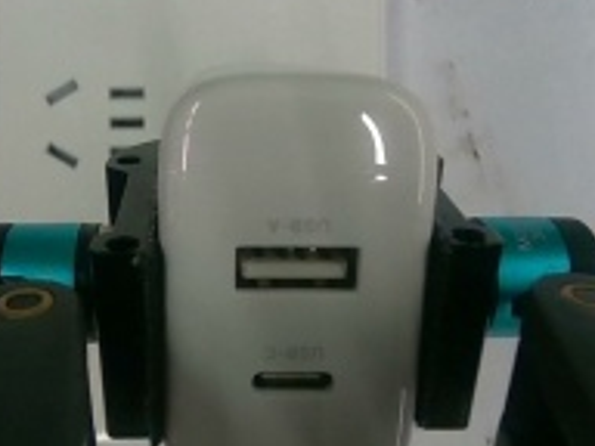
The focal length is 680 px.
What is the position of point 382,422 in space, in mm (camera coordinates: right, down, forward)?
(12, 28, 96)

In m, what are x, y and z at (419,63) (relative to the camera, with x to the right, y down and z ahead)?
(0.030, -0.041, 0.177)

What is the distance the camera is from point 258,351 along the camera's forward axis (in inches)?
3.62

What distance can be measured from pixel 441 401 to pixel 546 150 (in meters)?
0.103

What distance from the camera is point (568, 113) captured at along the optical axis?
180 mm

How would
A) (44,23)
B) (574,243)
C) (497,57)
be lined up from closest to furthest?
(574,243) → (44,23) → (497,57)

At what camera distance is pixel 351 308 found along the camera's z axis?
3.61 inches

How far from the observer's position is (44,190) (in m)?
0.142

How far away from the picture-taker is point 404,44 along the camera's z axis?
177mm

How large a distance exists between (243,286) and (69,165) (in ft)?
0.233

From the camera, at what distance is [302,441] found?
3.77 inches

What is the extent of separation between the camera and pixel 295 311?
0.091 metres

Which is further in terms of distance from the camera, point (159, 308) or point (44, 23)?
point (44, 23)

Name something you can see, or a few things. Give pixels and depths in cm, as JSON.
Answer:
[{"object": "small white charger", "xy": [292, 311], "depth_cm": 9.1}]

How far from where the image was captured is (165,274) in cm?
9.0

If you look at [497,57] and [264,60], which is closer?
[264,60]

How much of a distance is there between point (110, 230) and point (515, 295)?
55 millimetres
